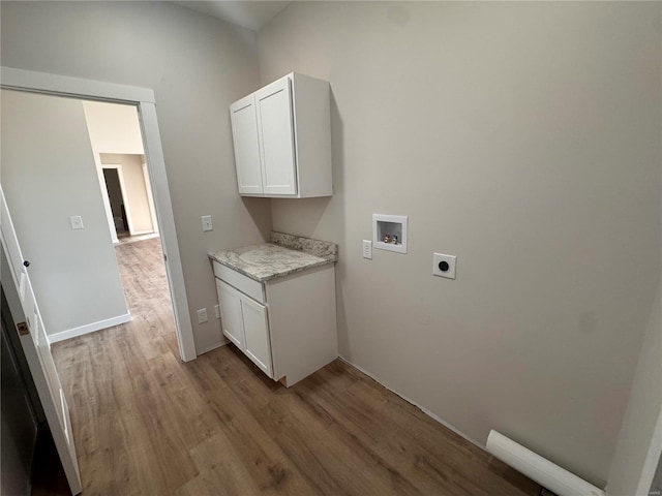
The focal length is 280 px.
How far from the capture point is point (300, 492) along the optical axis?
4.42 ft

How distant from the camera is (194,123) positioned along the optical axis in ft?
7.14

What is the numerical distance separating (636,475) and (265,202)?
8.76 feet

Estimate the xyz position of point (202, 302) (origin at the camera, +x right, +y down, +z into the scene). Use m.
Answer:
(-1.13, 0.47, 2.43)

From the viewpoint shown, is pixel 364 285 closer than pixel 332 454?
No

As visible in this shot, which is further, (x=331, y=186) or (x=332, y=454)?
(x=331, y=186)

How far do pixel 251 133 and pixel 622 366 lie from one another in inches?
94.8

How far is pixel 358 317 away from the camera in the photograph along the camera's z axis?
2082 millimetres

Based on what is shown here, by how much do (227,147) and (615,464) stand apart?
9.54ft

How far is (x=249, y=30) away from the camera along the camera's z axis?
92.6 inches

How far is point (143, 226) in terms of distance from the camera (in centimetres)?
858

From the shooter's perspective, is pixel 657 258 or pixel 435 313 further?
pixel 435 313

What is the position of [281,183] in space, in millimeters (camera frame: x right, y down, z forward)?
(-346, -455, 1956)

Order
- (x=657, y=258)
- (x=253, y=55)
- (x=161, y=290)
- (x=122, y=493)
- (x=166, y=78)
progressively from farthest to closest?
(x=161, y=290) → (x=253, y=55) → (x=166, y=78) → (x=122, y=493) → (x=657, y=258)

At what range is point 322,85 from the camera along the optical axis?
6.03 ft

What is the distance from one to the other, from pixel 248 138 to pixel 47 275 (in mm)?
2422

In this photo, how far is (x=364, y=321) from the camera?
6.70ft

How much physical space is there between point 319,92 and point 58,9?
5.09 feet

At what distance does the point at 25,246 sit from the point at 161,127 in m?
1.85

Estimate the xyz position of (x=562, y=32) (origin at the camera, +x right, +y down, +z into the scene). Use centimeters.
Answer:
(83, -77, 100)

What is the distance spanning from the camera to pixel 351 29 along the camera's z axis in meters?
1.67

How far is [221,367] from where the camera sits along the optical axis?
7.54ft

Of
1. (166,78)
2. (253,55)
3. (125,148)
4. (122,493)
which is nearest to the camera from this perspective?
(122,493)
